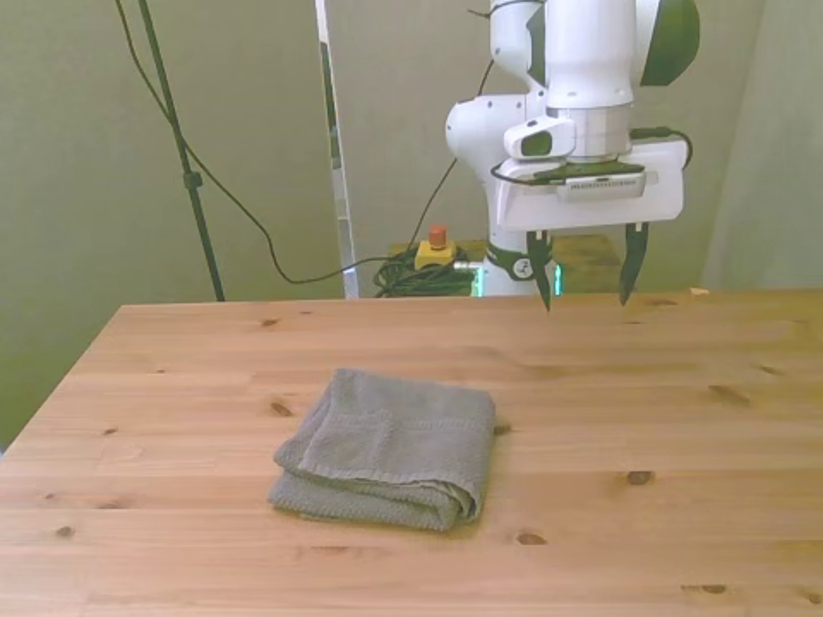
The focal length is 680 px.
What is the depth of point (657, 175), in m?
0.704
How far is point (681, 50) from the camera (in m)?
0.700
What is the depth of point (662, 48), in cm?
69.9
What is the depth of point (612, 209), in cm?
71.8
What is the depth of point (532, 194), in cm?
71.3
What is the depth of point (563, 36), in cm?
63.3
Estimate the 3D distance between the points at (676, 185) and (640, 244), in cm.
7.1
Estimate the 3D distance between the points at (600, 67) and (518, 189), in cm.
13.9
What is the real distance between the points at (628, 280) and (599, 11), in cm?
28.1
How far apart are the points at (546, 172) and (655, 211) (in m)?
0.128
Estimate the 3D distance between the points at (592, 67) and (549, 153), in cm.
8.6
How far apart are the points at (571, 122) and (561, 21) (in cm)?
9.1
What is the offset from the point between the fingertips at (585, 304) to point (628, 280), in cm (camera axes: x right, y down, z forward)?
4.2, -2.5, -2.5
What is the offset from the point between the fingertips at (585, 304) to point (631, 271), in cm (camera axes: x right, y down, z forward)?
4.4, -3.4, -3.0
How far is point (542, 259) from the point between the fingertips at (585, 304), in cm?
8.1
